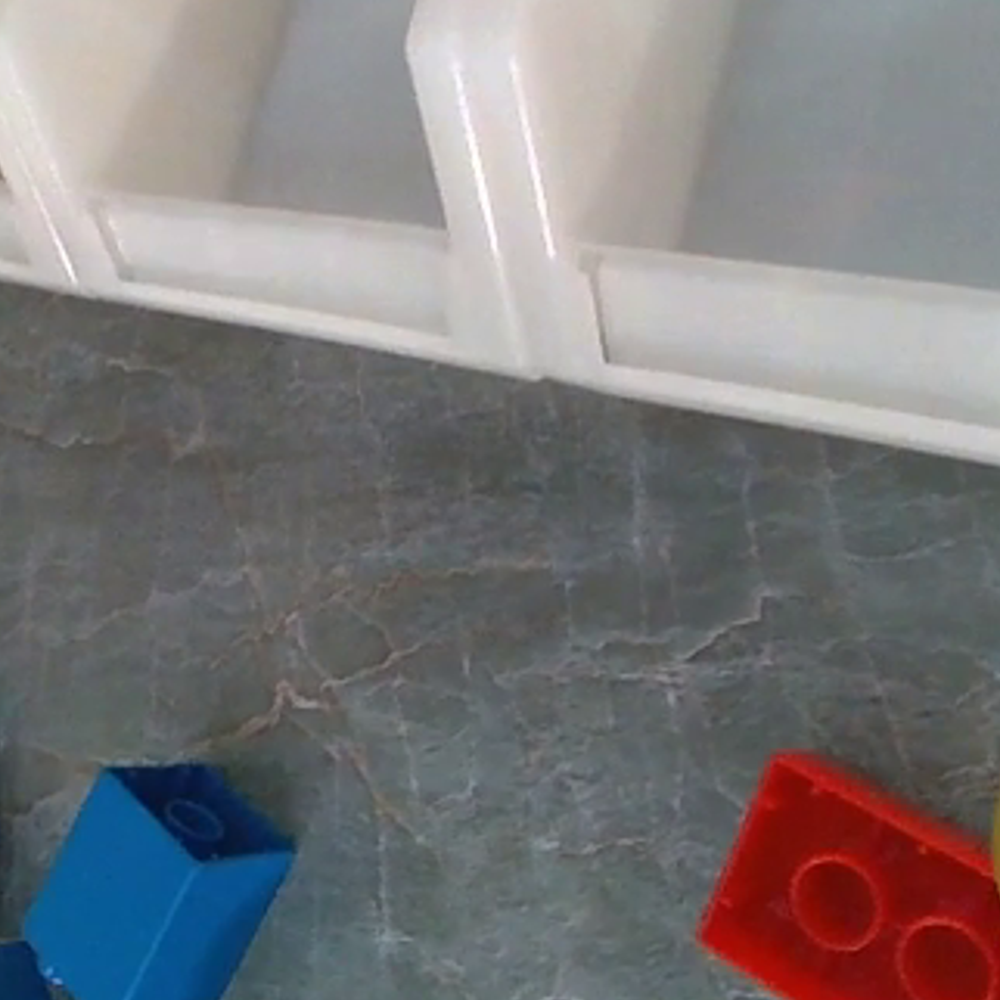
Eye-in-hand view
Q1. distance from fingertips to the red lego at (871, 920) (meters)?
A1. Approx. 0.118 meters

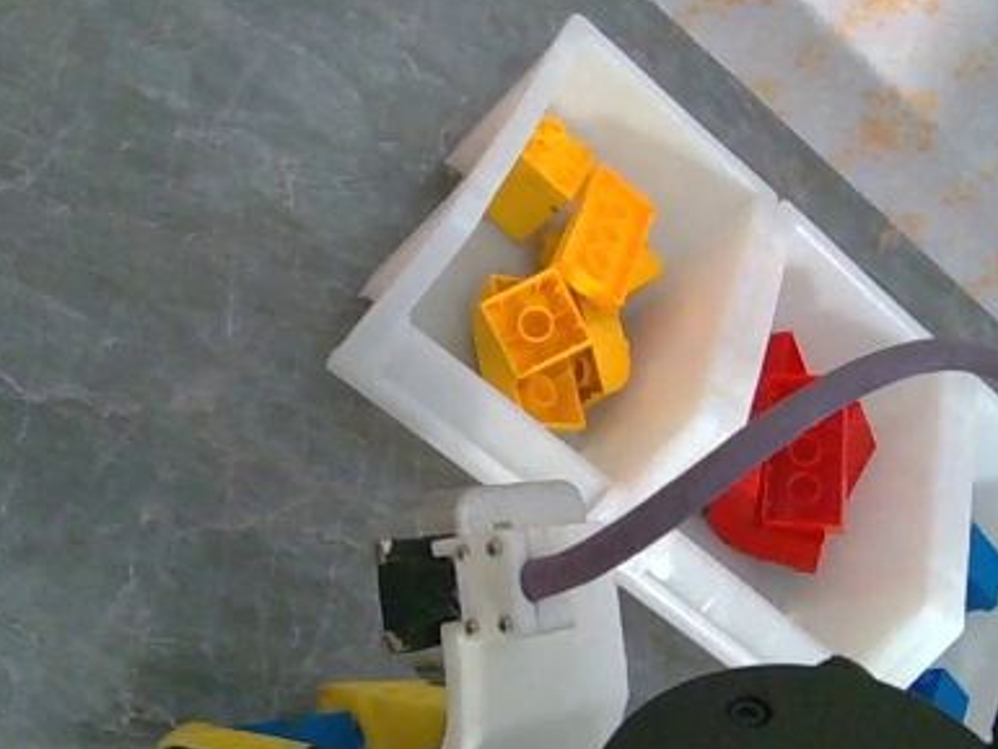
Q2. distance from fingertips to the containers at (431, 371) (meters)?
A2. Approx. 0.254 meters

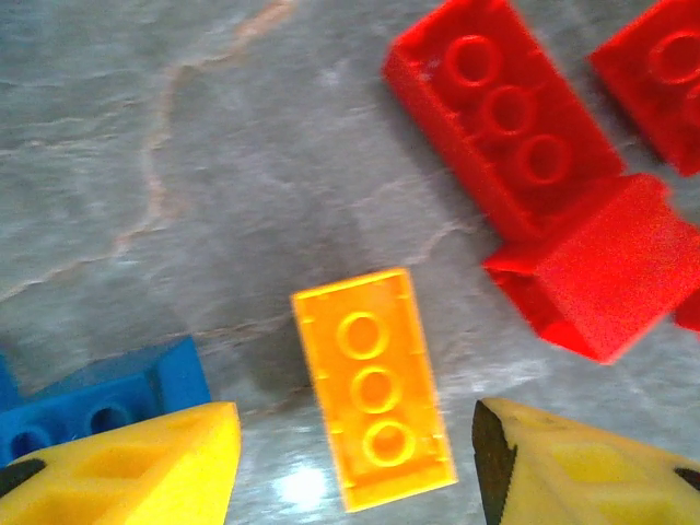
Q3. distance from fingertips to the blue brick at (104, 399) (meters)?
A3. Approx. 0.054 meters

